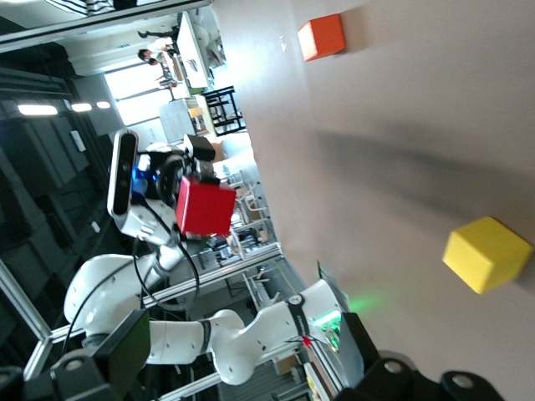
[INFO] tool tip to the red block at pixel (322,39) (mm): 436
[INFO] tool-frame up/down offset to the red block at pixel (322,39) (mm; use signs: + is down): -260
